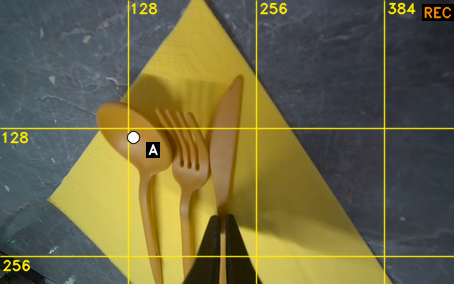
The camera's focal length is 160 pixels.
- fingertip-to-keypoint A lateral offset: Left 1.8 inches
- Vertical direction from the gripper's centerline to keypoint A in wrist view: Up
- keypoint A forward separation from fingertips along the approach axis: 0.5 inches
